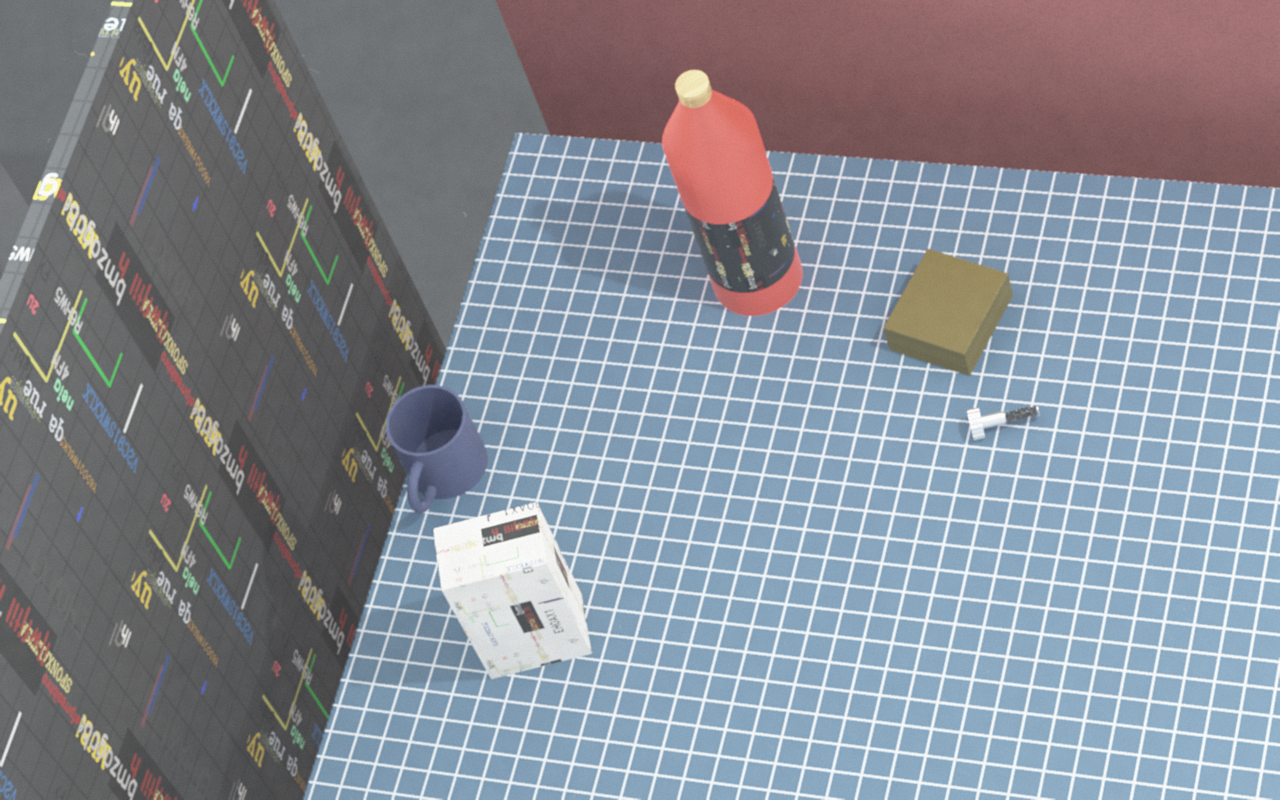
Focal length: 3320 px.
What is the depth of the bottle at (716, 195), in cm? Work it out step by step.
Physical size: about 8.6 cm
Edge pixels: (684, 206), (773, 177)
Size in pixels = sqrt((773 - 684)^2 + (206 - 177)^2) = 94 px
Depth = focal length * physical size / size in pixels = 3320 * 8.6 / 94 = 303.7 cm
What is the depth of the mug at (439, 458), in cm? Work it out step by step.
Physical size: about 10.9 cm
Edge pixels: (408, 392), (457, 496)
Size in pixels = sqrt((457 - 408)^2 + (496 - 392)^2) = 115 px
Depth = focal length * physical size / size in pixels = 3320 * 10.9 / 115 = 314.7 cm
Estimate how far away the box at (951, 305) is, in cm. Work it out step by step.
Physical size: about 10.5 cm
Edge pixels: (922, 360), (974, 263)
Size in pixels = sqrt((974 - 922)^2 + (360 - 263)^2) = 110 px
Depth = focal length * physical size / size in pixels = 3320 * 10.5 / 110 = 316.9 cm
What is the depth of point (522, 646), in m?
2.998
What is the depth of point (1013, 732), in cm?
289.3
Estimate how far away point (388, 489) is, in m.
3.696
